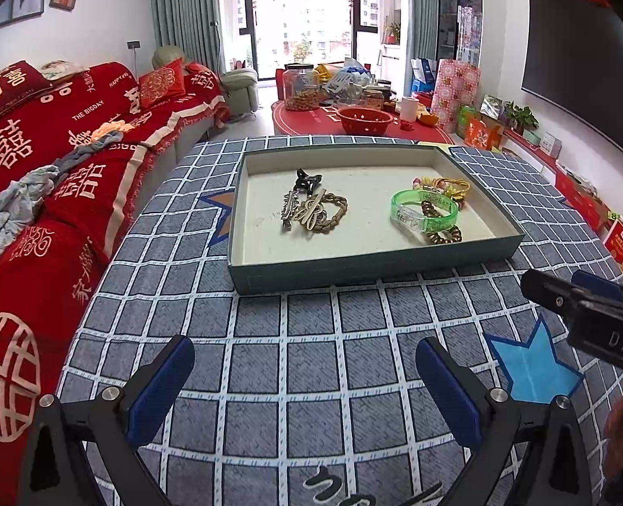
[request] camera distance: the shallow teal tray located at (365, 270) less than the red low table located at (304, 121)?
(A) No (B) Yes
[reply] B
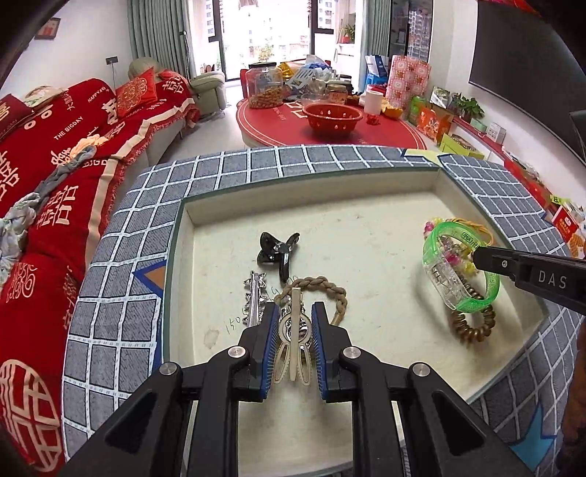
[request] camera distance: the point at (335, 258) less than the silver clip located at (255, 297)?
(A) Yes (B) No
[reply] B
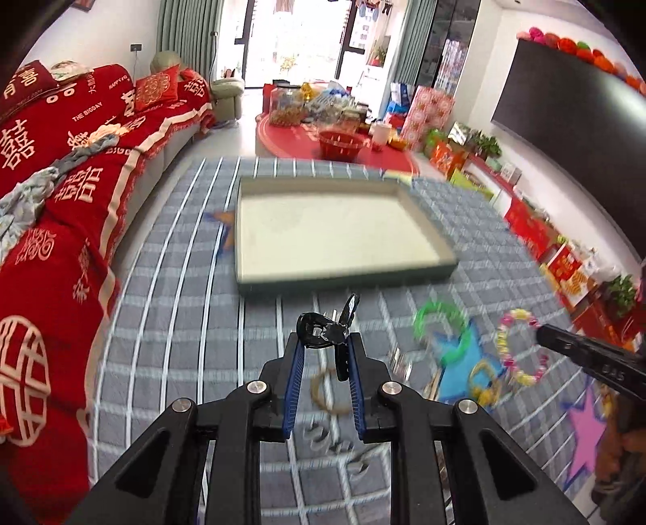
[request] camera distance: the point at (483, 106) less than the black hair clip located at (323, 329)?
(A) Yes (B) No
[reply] B
